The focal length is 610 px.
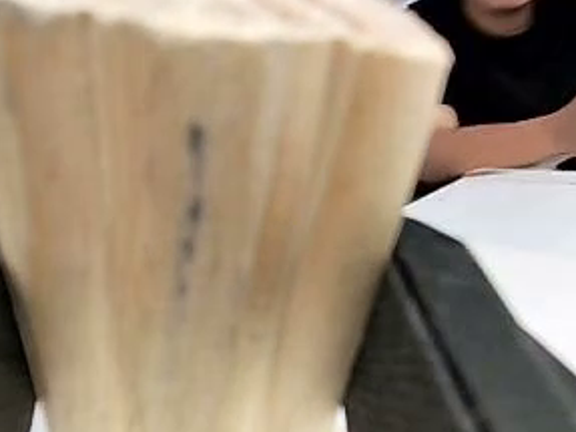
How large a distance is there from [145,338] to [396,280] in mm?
29

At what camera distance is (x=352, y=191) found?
6.6cm

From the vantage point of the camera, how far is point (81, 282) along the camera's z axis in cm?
6.5

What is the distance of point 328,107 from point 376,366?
32 mm

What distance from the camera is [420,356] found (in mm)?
65

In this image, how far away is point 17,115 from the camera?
0.056 m

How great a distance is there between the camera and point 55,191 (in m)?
0.060

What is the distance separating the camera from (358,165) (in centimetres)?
6.5

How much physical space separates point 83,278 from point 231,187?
20 mm

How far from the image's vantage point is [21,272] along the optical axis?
2.57 inches

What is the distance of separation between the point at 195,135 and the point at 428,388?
0.034m

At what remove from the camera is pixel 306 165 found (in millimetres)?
63

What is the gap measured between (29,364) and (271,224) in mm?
37

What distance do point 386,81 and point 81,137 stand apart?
0.099ft

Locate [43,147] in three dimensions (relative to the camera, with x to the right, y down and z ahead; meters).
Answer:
(-0.024, -0.007, 0.057)

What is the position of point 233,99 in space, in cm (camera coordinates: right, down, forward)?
(-0.5, -1.1, 5.7)

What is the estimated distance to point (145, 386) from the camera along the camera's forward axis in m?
0.073

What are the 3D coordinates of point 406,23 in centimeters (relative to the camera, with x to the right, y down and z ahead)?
(1.2, -2.0, 6.6)
